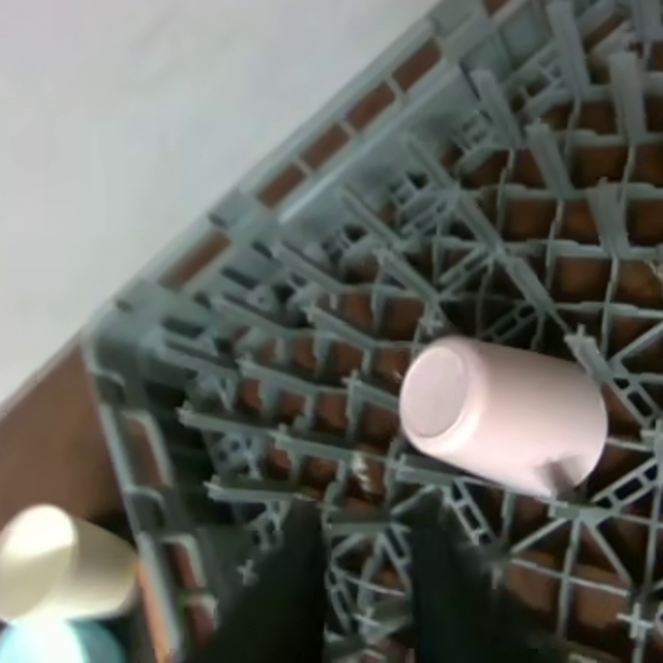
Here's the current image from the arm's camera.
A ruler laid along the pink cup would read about 10.3 centimeters.
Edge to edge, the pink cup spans 6.4 centimeters.
